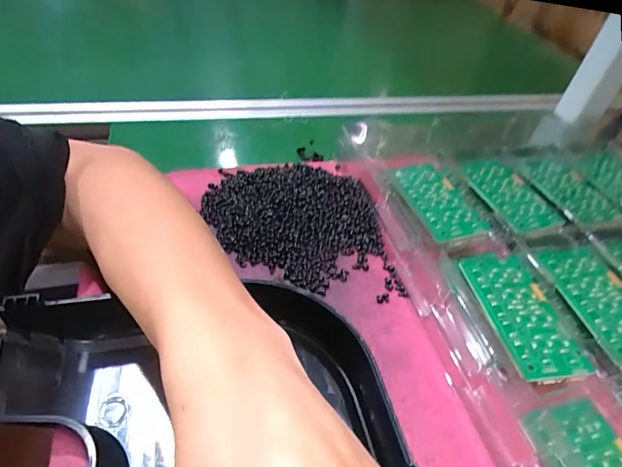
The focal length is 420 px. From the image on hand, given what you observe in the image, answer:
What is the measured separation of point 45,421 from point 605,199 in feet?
1.47

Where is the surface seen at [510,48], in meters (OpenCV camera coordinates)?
(0.638, -0.592, 1.328)

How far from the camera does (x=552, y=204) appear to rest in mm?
360

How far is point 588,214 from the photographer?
35.9cm

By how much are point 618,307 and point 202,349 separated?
0.939 feet

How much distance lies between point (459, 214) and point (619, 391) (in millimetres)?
154

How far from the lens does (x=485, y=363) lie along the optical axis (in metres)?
0.26

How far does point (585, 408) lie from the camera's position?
24.4cm

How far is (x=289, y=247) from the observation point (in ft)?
1.04

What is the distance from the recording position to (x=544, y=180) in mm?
389

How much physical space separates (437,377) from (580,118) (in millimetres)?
431

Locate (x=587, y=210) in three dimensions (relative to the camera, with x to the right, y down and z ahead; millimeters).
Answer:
(241, -20, 362)

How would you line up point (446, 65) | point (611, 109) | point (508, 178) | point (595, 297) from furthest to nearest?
point (446, 65), point (611, 109), point (508, 178), point (595, 297)

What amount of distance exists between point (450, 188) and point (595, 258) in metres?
0.12

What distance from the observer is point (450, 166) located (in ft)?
1.33

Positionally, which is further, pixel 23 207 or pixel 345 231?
pixel 345 231

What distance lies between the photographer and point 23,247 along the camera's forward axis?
24.8cm

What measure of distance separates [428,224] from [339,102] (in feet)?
0.81

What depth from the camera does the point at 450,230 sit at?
319 millimetres

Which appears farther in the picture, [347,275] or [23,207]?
[347,275]

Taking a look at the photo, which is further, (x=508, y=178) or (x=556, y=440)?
(x=508, y=178)

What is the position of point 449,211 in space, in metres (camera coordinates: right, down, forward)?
(0.111, -0.017, 0.334)

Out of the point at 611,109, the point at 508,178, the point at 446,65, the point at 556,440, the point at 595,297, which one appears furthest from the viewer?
the point at 446,65
